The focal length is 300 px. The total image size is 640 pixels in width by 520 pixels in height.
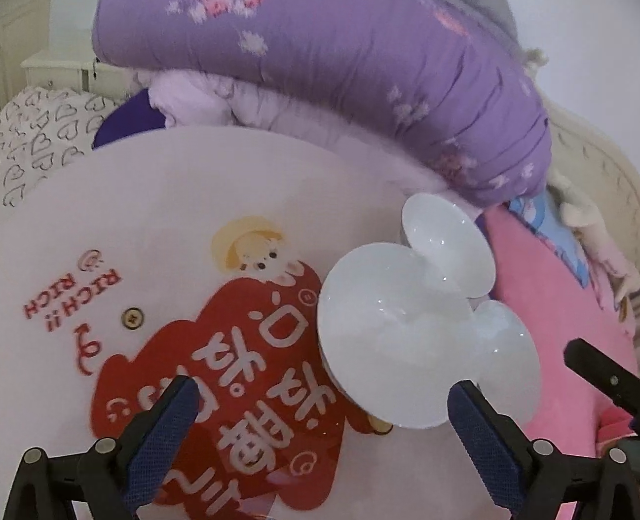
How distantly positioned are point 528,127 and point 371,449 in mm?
677

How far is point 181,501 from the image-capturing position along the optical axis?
14.9cm

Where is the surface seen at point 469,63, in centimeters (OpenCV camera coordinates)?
(27.9, -38.1, 47.4)

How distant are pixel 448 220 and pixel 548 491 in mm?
339

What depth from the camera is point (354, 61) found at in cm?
49.1

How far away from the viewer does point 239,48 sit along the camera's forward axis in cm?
48.8

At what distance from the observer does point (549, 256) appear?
0.985 m

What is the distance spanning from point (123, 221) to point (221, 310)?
0.426 ft

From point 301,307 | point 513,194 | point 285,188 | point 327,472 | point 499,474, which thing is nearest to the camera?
point 499,474

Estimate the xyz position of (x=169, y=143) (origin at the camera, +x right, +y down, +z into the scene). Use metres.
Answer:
(-0.180, -0.145, 0.338)

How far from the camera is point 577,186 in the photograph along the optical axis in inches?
40.80

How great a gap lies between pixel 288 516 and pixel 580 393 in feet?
3.298

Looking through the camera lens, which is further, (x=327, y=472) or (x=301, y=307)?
(x=301, y=307)

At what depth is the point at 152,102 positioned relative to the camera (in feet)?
1.974

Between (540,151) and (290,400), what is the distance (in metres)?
0.709

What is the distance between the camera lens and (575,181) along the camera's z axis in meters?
1.050

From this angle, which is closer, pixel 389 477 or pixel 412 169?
pixel 389 477

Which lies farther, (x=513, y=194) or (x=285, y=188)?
(x=513, y=194)

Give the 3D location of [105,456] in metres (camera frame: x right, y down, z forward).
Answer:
(-0.056, 0.049, 0.057)

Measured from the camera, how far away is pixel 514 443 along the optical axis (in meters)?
0.066

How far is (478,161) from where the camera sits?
0.590m

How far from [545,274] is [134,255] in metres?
1.143

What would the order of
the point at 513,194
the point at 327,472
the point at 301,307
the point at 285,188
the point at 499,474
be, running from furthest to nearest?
the point at 513,194, the point at 285,188, the point at 301,307, the point at 327,472, the point at 499,474
